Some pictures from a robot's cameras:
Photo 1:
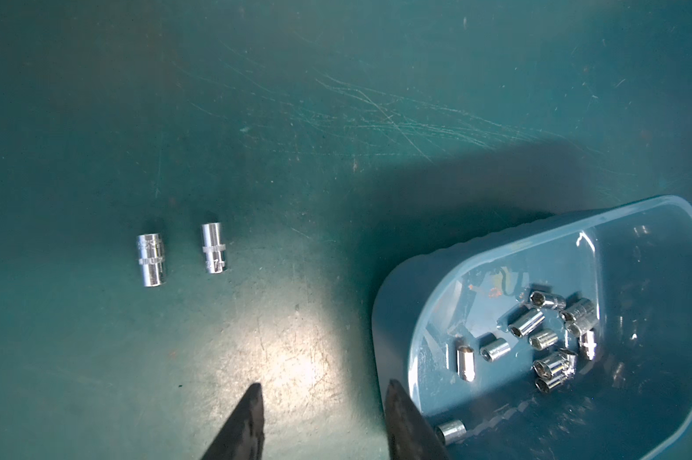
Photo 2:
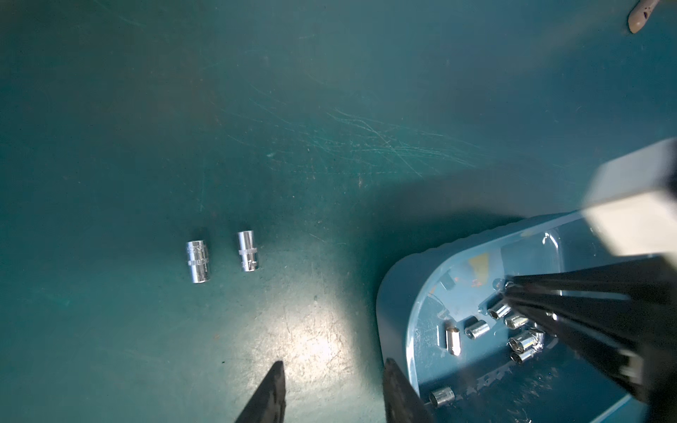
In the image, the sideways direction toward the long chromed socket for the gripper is left.
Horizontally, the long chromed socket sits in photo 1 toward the left.
